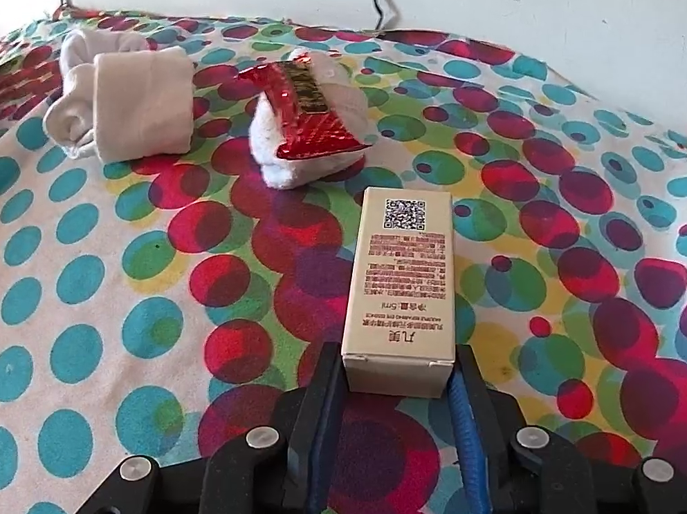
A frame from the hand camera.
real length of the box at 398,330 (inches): 2.5
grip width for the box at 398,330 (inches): 1.1
